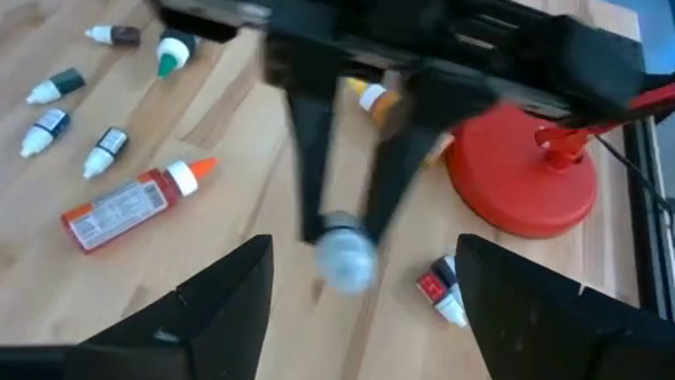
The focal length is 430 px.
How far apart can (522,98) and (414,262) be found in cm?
21.4

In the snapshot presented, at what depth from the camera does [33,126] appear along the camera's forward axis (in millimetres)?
362

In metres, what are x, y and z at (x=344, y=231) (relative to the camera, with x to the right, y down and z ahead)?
(0.002, 0.014, 0.146)

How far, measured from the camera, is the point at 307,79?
0.147 meters

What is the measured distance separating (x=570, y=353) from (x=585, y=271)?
1.235 ft

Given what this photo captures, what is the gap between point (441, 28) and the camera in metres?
0.156

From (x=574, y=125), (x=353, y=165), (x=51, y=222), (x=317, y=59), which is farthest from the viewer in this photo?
(x=353, y=165)

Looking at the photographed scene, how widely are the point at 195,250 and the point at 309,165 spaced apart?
0.705ft

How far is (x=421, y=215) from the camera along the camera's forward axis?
0.388m

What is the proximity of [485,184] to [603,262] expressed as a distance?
0.444ft

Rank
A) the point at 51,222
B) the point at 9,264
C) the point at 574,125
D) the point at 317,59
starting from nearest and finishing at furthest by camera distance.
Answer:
the point at 317,59 → the point at 574,125 → the point at 9,264 → the point at 51,222

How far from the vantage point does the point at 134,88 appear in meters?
0.403

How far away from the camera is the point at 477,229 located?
39.1 centimetres

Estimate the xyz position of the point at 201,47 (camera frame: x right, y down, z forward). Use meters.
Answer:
(-0.143, -0.149, 0.443)

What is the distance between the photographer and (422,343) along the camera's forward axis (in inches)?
13.02

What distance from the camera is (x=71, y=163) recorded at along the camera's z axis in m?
0.352

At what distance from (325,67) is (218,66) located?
32.4 cm

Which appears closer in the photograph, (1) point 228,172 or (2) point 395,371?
(2) point 395,371

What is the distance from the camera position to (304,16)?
147mm

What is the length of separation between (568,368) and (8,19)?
54.3 centimetres

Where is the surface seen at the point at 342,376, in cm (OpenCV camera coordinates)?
(0.4, 13.5, 30.9)

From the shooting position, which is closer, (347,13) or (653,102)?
(347,13)
